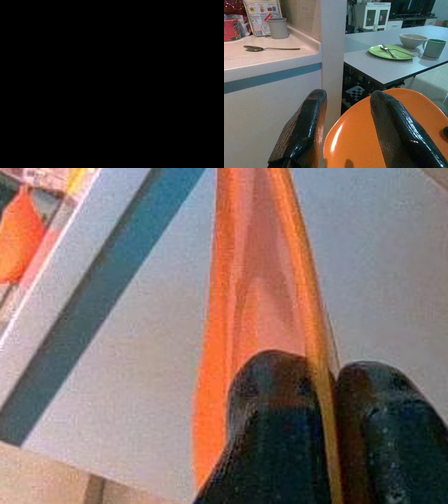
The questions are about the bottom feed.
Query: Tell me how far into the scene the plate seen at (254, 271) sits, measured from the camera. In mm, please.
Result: 182
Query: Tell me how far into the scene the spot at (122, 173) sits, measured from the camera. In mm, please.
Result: 504
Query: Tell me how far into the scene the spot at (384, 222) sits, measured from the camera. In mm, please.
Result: 548
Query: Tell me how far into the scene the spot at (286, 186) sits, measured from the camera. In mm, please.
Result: 111
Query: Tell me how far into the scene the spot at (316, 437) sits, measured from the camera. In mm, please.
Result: 71
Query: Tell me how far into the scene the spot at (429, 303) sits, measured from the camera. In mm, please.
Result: 609
